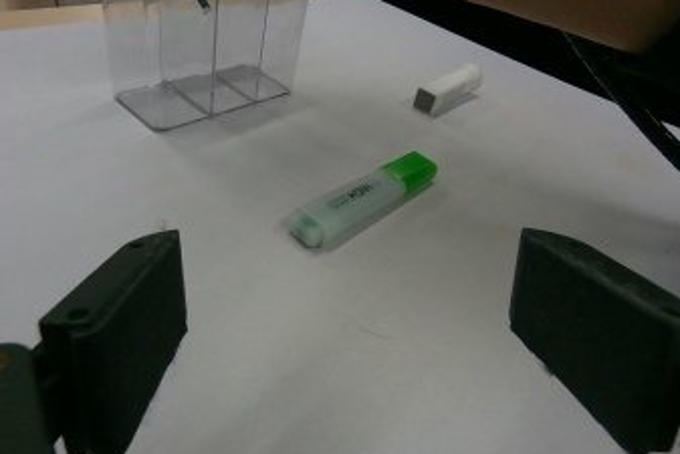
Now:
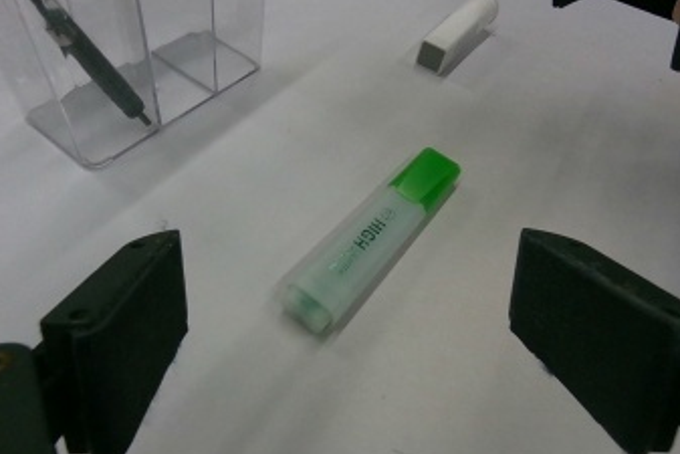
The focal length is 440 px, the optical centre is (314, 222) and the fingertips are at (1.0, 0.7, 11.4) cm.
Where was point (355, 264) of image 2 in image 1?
[345, 206]
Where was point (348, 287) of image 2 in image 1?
[339, 218]
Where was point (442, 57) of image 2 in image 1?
[434, 101]
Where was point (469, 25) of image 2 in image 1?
[457, 83]
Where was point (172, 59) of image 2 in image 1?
[226, 78]
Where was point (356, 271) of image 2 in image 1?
[346, 210]
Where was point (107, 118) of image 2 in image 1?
[176, 103]
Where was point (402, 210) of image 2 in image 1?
[387, 183]
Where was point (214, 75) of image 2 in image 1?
[256, 91]
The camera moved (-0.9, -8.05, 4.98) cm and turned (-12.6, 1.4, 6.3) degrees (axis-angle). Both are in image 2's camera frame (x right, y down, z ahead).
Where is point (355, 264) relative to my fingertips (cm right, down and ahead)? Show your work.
Same point in image 1: (345, 206)
Lens distortion: small
Corrected for the turn = (345, 206) rotated by (12.6, -1.4, -6.3) degrees = (328, 104)
Shift in y = 104 - 264 = -160 px
Pixels from centre = 104 - 222 = -118 px
Depth = (focal length * move down - pixels from centre * move ahead) / shift = (440 * (-8.05) - (-118) * 4.98) / (-160) = (-3542 - (-587.64)) / (-160) = -2954.36 / (-160) = 18.5 cm
Right of the camera = (x - centre x) * depth / focal length = (355 - 314) * 18.5 / 440 = 1.7 cm
Down from the camera = (y - centre y) * depth / focal length = (264 - 222) * 18.5 / 440 = 1.8 cm
Offset = (right, down, depth) - fingertips = (1.7, 1.8, 18.5) - (1.0, 0.7, 11.4) = (0.7, 1.1, 7.1) cm
Would closing now pinch that exact spot? no
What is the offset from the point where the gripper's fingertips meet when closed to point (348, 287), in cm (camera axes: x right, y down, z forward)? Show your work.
Same point in image 1: (339, 218)
Lens distortion: small
Corrected for the turn = (339, 218) rotated by (12.6, -1.4, -6.3) degrees = (323, 117)
Shift in y = 117 - 287 = -170 px
Pixels from centre = 117 - 222 = -105 px
Depth = (focal length * move down - pixels from centre * move ahead) / shift = (440 * (-8.05) - (-105) * 4.98) / (-170) = (-3542 - (-522.9)) / (-170) = -3019.1 / (-170) = 17.8 cm
Right of the camera = (x - centre x) * depth / focal length = (348 - 314) * 17.8 / 440 = 1.4 cm
Down from the camera = (y - centre y) * depth / focal length = (287 - 222) * 17.8 / 440 = 2.6 cm
Offset = (right, down, depth) - fingertips = (1.4, 2.6, 17.8) - (1.0, 0.7, 11.4) = (0.4, 1.9, 6.4) cm
Would closing now pinch that exact spot? no
